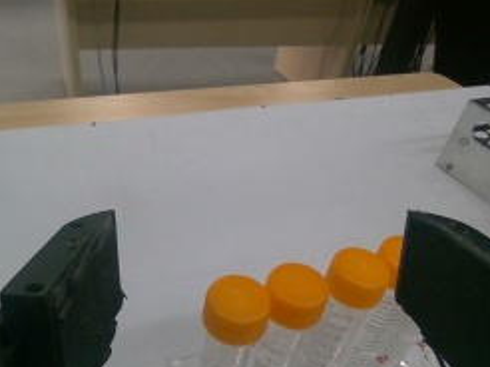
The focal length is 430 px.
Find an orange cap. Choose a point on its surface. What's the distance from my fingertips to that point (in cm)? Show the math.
Where the fingertips would meet: pixel (254, 257), depth ≈ 11.2 cm
Orange cap: pixel (238, 306), depth ≈ 13.1 cm
Forward = object depth - fingertip depth = 13.1 - 11.2 = 1.9 cm
Right of the fingertips ≈ -0.3 cm
Down from the fingertips ≈ 1.6 cm
Straight-line distance = √(forward² + right² + down²) = √(1.9² + (-0.3)² + 1.6²) = 2.5 cm
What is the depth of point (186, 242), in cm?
32.2
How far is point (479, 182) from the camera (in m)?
0.413
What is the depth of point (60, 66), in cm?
215.6
